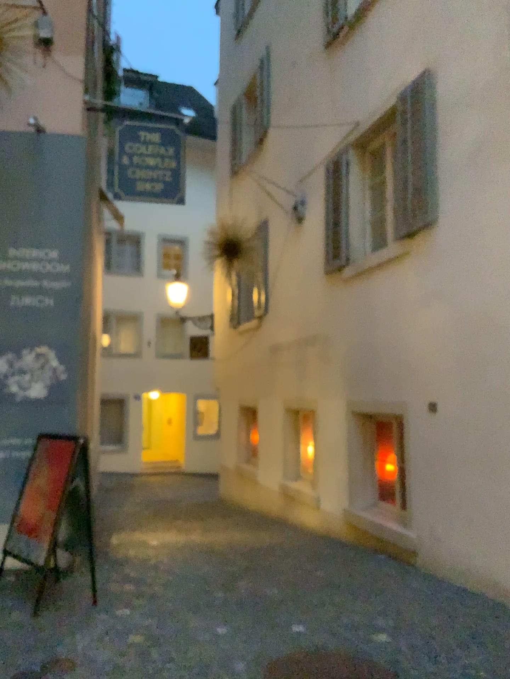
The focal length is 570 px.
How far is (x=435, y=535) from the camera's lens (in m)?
4.70

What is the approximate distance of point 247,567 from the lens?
16.0 feet

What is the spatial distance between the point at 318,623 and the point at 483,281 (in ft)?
8.65

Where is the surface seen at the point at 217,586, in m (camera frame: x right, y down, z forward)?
(-0.27, 1.93, 4.36)

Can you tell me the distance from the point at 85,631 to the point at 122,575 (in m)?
1.10

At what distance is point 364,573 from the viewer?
4785 millimetres

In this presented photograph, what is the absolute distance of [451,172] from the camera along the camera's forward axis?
4719 mm

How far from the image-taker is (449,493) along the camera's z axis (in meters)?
4.55

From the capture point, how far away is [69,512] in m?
4.07

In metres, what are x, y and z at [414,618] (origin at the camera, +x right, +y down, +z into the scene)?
(1.04, 1.85, 3.71)

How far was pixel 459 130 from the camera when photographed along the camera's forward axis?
15.1 ft

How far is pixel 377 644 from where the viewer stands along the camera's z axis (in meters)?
3.35

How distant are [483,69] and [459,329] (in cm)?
195

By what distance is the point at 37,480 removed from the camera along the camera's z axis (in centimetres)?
395

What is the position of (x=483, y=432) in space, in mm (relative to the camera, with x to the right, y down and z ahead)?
(1682, 736, 4203)
